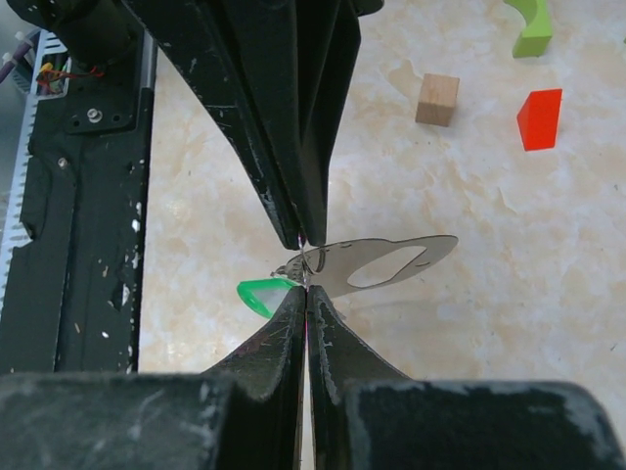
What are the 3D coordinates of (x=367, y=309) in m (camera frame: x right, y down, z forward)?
(0.043, 0.058, 0.331)

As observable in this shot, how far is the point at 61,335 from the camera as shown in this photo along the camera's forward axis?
348mm

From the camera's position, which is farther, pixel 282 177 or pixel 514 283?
pixel 514 283

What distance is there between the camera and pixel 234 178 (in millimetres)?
380

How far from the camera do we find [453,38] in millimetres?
401

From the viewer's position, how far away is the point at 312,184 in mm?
132

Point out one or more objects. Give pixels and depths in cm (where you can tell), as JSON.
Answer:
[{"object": "keyring", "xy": [438, 249]}, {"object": "table", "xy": [540, 294], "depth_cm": 31.9}, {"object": "green-tagged key", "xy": [261, 294]}]

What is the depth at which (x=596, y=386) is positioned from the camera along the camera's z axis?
29.5 centimetres

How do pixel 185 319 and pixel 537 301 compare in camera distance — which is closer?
pixel 537 301

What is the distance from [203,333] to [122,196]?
5.87 inches

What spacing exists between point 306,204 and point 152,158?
0.313 metres

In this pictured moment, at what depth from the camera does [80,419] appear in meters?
0.032

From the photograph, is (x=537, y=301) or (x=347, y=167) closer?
(x=537, y=301)

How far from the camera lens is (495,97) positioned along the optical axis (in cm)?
37.7

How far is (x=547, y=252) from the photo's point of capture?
1.077ft

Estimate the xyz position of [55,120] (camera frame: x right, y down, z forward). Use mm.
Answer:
(-253, -112, 416)

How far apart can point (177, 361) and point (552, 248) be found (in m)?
0.309

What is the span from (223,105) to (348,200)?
0.256 m
